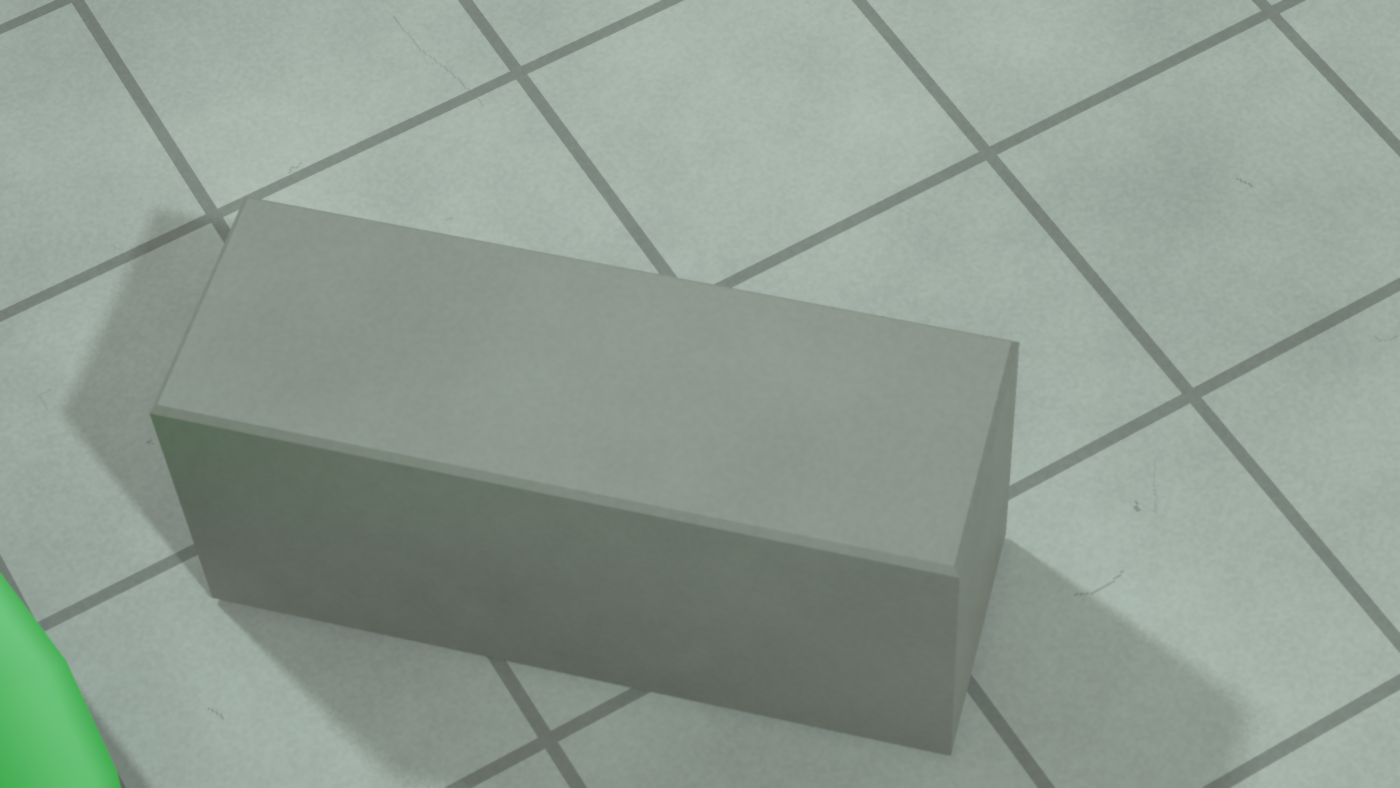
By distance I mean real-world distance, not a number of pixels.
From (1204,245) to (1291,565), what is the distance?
5.1 centimetres

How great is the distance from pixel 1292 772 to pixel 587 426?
0.095 m

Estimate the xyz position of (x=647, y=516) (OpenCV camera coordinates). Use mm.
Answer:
(-6, 14, 342)

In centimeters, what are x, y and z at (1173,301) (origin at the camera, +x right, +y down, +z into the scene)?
(6.3, -1.2, 40.7)

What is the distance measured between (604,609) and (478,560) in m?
0.016

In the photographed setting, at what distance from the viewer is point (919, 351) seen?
1.152 feet

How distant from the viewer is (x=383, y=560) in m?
0.366

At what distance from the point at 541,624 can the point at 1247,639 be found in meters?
0.087

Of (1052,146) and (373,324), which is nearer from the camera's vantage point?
(373,324)

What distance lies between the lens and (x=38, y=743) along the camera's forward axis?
0.361m

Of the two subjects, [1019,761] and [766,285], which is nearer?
[1019,761]

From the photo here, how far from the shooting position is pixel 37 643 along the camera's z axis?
14.47 inches

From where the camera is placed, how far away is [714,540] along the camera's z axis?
342 millimetres

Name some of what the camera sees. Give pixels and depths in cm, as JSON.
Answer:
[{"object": "block", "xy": [595, 469], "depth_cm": 34.4}]

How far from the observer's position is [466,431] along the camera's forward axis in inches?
13.69

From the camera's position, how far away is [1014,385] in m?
0.357

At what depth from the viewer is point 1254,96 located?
42.6 cm
